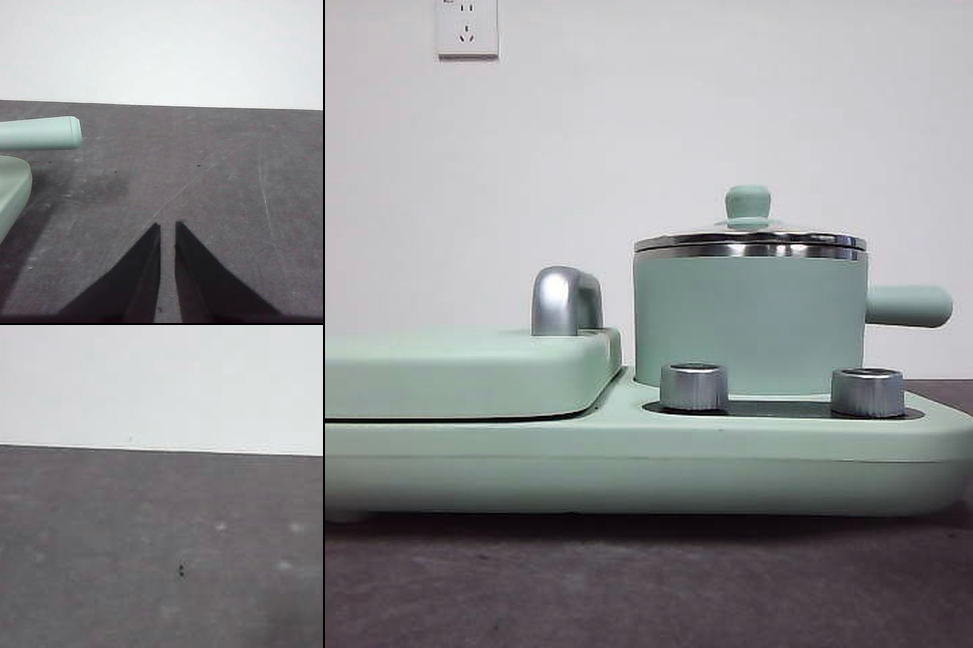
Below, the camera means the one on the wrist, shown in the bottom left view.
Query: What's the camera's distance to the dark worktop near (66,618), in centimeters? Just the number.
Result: 41.9
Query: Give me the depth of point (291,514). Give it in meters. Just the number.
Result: 0.565
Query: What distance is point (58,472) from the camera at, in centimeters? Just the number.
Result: 66.9
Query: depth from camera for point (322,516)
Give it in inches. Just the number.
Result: 22.1
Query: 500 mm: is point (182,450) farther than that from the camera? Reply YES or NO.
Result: YES
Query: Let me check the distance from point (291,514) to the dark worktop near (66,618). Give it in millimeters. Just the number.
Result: 232
